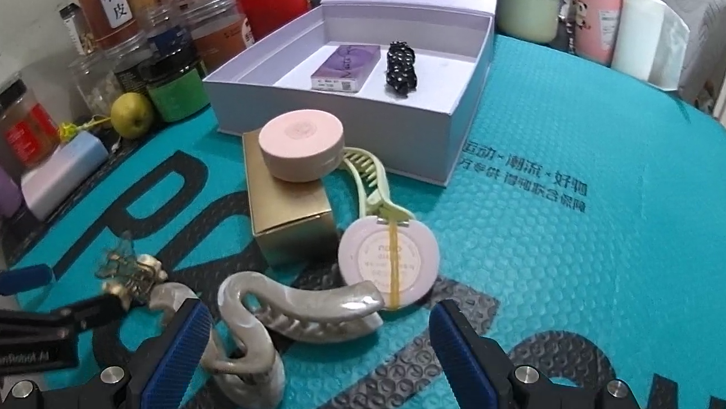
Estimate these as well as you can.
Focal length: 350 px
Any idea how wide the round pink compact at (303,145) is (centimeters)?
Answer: 4.6 cm
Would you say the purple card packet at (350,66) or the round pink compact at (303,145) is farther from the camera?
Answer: the purple card packet
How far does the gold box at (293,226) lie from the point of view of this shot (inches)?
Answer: 7.3 in
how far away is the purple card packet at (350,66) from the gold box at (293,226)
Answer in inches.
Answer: 8.8 in
